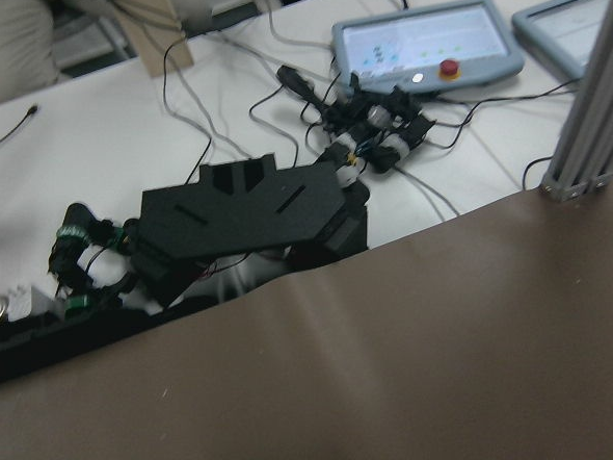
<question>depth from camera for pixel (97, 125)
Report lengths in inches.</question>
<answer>36.1 in</answer>
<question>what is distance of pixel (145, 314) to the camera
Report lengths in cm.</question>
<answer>56.3 cm</answer>
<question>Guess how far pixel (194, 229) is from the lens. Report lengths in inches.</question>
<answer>23.2 in</answer>
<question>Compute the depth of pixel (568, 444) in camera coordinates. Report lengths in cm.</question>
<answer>41.8 cm</answer>
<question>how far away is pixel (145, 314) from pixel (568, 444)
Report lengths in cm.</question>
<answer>44.7 cm</answer>
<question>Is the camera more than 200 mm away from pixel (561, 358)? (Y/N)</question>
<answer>Y</answer>
